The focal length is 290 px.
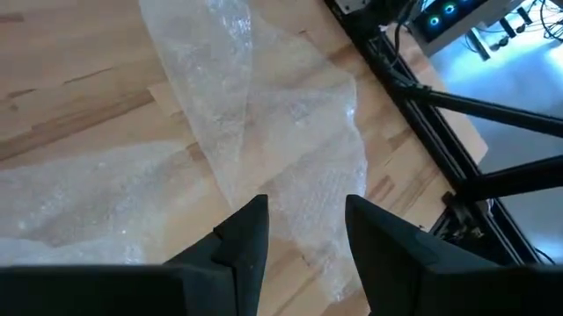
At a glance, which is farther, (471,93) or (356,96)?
(471,93)

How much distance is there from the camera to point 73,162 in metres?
0.289

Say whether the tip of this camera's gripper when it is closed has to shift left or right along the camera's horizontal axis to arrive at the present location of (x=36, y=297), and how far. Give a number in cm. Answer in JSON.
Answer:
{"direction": "left", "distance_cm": 4.1}

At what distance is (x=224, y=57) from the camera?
40.3 centimetres

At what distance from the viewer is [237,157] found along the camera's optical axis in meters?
0.367

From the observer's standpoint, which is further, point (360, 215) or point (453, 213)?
point (453, 213)

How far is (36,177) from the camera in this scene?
273 millimetres

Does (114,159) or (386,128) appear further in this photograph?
(386,128)

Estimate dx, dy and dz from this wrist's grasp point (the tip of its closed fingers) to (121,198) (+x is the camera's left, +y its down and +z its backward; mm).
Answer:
(181, 22, -188)

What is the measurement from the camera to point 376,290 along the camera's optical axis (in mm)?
81

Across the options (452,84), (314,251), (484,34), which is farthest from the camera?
(484,34)

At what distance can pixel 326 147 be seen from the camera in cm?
43.3

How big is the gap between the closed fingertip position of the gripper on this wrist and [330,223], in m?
0.301

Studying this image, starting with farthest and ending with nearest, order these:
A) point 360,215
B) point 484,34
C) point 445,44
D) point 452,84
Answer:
point 484,34, point 452,84, point 445,44, point 360,215

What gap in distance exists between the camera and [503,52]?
2583 mm

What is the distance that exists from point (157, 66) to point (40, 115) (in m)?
0.135

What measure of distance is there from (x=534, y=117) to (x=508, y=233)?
0.852ft

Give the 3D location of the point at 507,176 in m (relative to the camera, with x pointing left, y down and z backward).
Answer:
(-0.362, 0.027, -0.457)

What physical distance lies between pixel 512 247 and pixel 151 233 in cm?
61.8

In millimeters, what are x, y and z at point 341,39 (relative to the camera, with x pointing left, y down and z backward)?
(-106, -222, -522)

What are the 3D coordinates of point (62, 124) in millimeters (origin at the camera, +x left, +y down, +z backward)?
(232, -38, -295)

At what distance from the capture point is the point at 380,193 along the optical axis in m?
0.452

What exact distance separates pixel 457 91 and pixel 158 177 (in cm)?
233.0

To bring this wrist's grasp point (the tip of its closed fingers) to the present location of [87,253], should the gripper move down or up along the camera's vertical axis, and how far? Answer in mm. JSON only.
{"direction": "down", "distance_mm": 71}

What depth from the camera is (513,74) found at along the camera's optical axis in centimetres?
254.1

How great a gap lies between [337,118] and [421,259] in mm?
412

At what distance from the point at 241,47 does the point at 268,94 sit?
0.267 feet
